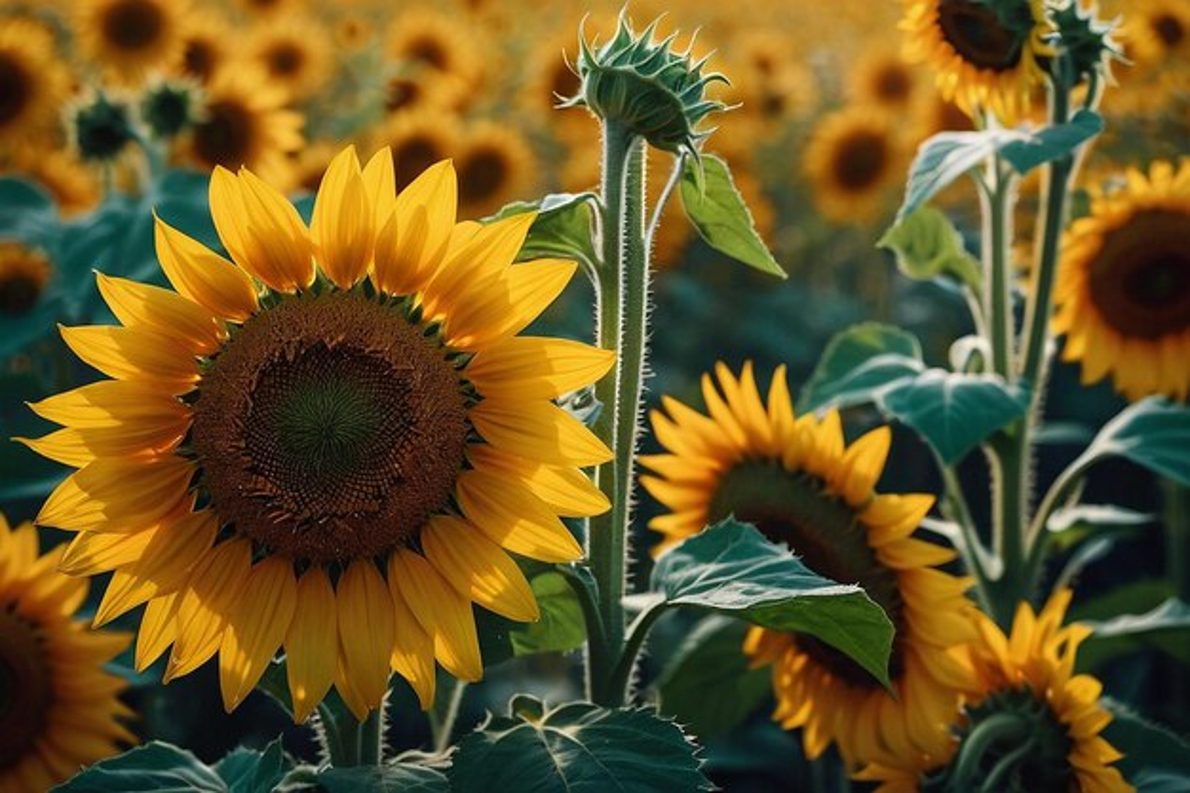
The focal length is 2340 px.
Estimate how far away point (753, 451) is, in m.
1.16
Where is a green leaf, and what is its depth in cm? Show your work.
Location: (772, 592)
Edges: (668, 552), (890, 639)
Size in pixels = √((890 - 668)² + (639 - 552)²) = 238 px
Real size ≈ 9.5 cm
Distance = focal length · real size / size in pixels = 2340 · 9.5 / 238 = 93.4 cm
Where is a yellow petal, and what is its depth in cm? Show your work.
Location: (255, 628)
Edges: (225, 708), (282, 560)
Size in pixels = √((282 - 225)² + (708 - 560)²) = 159 px
Real size ≈ 6.2 cm
Distance = focal length · real size / size in pixels = 2340 · 6.2 / 159 = 91.2 cm
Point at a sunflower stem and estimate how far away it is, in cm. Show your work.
Location: (616, 394)
Edges: (605, 702), (622, 126)
Size in pixels = √((622 - 605)² + (702 - 126)²) = 576 px
Real size ≈ 24.5 cm
Distance = focal length · real size / size in pixels = 2340 · 24.5 / 576 = 99.5 cm
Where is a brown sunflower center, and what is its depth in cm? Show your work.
Location: (329, 428)
Edges: (202, 474), (460, 383)
Size in pixels = √((460 - 202)² + (474 - 383)²) = 274 px
Real size ≈ 10.9 cm
Distance = focal length · real size / size in pixels = 2340 · 10.9 / 274 = 93.1 cm
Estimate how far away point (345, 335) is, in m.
0.93
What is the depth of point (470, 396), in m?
0.93
